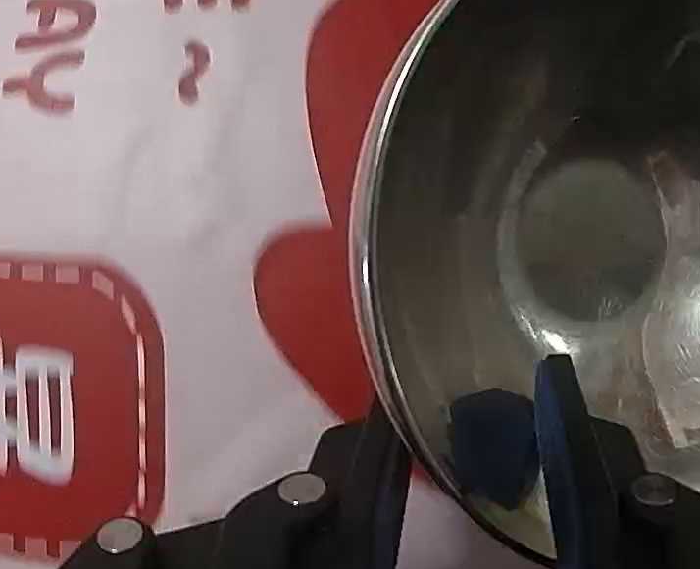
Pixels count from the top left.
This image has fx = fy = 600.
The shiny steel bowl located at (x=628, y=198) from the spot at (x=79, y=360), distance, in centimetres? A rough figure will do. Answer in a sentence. The 3D distance between the shiny steel bowl located at (x=628, y=198) and the spot at (x=79, y=360) comes to 16 centimetres.
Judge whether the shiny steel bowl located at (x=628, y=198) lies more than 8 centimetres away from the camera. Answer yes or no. Yes
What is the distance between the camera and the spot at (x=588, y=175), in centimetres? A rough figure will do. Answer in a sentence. The spot at (x=588, y=175) sits 13 centimetres from the camera.
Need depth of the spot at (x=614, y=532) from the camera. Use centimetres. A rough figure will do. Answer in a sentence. From where the picture was taken, the spot at (x=614, y=532) is about 7 centimetres away.
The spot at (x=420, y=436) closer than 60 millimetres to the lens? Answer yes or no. No
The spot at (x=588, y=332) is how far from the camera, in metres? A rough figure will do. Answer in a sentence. From the lens, the spot at (x=588, y=332) is about 0.13 metres away.
